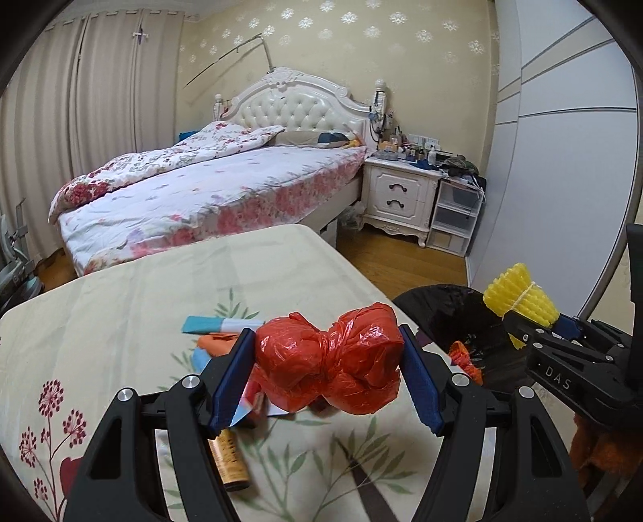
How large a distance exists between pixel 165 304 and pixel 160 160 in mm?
1239

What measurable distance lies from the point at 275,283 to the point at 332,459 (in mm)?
212

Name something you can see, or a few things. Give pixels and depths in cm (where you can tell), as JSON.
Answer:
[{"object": "knotted red plastic bag", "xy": [334, 361], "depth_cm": 10.3}, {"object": "bed", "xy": [209, 189], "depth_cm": 70.5}, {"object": "wardrobe", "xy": [563, 161]}, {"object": "cloth-covered table", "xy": [121, 305], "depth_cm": 24.2}, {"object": "bin", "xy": [450, 317], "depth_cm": 41.2}, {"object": "white nightstand", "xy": [398, 197], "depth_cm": 159.2}]

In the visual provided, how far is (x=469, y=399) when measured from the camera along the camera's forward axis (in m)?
0.06

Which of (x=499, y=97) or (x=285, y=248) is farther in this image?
(x=499, y=97)

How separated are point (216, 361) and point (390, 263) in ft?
4.91

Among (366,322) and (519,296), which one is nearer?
(366,322)

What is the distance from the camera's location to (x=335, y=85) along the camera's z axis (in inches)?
64.41

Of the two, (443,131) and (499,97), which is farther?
(443,131)

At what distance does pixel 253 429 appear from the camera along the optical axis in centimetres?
15.3

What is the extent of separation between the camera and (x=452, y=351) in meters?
0.35

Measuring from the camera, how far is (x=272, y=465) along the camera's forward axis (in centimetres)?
13.0

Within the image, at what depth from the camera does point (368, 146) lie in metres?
1.79

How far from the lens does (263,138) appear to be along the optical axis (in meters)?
1.62

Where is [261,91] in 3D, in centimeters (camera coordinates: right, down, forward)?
(-62.8, -175.6, 190.1)

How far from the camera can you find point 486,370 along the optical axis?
0.34m

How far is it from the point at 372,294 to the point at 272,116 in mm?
2304

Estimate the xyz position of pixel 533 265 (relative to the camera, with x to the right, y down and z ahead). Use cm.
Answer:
(63.2, -1.5, 55.0)
